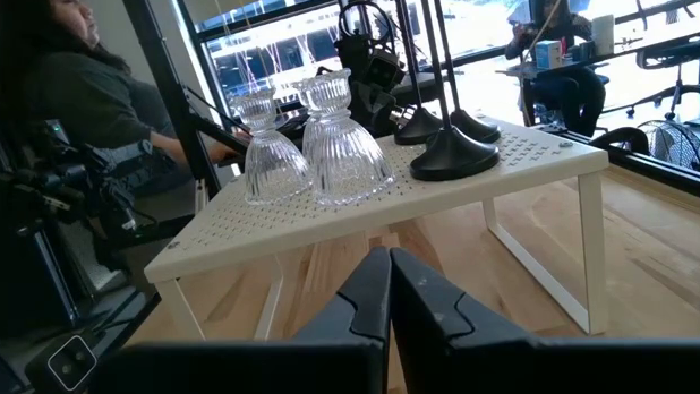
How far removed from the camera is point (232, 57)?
3.569 meters

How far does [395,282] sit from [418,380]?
21 millimetres

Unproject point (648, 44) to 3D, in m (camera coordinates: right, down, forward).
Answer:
(1.835, -0.936, 2.188)

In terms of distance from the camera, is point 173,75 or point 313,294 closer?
point 313,294

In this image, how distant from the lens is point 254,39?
11.503 feet

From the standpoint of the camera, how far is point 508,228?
47.1cm

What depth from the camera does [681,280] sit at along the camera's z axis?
12.28 inches

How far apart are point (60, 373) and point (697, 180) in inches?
29.46

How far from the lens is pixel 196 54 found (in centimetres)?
351.4

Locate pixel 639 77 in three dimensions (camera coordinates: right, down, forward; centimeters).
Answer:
(278.9, -115.1, 343.1)

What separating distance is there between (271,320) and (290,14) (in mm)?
3539

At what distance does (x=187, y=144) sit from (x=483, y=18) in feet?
11.345

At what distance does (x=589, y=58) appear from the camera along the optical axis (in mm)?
2210

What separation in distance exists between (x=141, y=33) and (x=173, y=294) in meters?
0.595

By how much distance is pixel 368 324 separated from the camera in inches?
2.43

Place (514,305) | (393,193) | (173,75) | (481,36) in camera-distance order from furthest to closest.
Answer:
1. (481,36)
2. (173,75)
3. (514,305)
4. (393,193)

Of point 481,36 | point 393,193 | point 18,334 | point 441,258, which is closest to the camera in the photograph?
point 393,193

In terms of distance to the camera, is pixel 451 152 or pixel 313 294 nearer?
pixel 451 152

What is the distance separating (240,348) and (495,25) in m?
3.987

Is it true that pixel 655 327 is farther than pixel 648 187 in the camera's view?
No

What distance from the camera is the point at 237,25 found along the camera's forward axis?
11.400 ft

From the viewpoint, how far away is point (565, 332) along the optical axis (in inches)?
11.71

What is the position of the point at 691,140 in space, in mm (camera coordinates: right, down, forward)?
(1478, -242, 1535)
